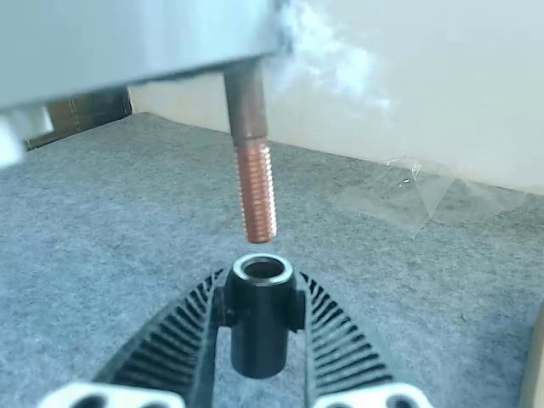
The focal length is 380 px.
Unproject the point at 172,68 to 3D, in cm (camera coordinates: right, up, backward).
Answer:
(-1.8, 2.2, -6.4)

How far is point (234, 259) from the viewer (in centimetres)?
34.1

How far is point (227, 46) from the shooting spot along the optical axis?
2.81 inches

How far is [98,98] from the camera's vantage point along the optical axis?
72.0 cm

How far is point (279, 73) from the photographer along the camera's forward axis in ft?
1.762

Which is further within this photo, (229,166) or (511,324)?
(229,166)

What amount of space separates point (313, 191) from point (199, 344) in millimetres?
360

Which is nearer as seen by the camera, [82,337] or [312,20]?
[82,337]

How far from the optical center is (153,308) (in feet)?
0.967

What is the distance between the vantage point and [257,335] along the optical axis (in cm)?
11.6

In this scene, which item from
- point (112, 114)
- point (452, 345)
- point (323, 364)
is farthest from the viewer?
point (112, 114)

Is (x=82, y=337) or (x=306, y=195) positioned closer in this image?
(x=82, y=337)

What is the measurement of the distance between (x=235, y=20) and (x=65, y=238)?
38.6 centimetres

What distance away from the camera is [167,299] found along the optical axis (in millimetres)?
303

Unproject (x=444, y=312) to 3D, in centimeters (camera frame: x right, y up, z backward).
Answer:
(11.7, -7.8, -27.8)

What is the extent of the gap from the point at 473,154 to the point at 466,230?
121 millimetres

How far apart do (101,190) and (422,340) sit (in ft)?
1.318

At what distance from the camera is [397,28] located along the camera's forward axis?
42.3 cm

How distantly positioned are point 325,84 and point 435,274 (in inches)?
11.57

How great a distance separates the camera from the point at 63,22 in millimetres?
51

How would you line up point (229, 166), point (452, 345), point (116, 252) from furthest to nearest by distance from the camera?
1. point (229, 166)
2. point (116, 252)
3. point (452, 345)

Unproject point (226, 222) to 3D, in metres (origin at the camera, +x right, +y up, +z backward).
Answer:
(-0.058, -0.019, -0.397)

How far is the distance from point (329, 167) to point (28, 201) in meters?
0.372
